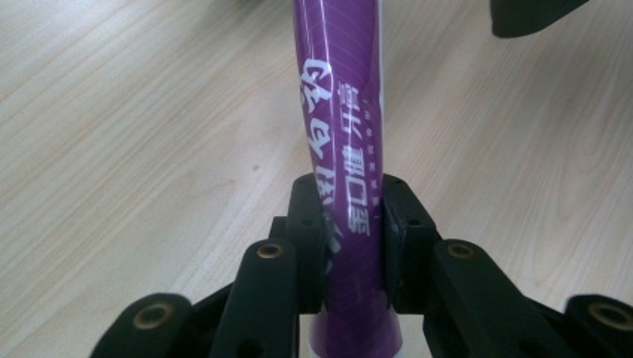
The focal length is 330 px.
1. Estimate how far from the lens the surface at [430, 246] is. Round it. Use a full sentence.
The range from the camera to the surface at [430, 246] is 3 in.
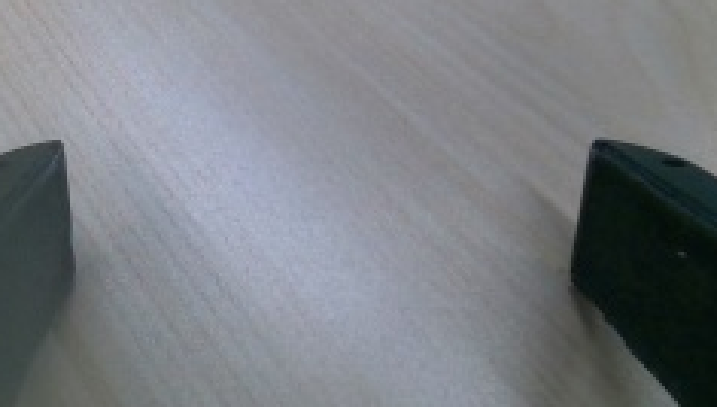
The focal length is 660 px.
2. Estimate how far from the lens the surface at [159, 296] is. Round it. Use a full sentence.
The range from the camera to the surface at [159, 296] is 4 in.
